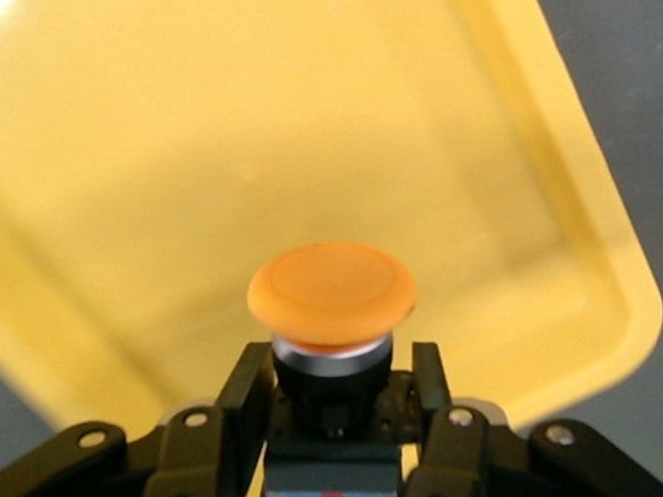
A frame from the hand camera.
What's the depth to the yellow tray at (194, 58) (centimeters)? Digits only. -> 22.3
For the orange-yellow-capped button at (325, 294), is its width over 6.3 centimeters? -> No.
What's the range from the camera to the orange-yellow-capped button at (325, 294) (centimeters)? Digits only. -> 13.5
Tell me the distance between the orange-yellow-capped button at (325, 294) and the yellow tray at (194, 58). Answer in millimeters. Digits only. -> 131
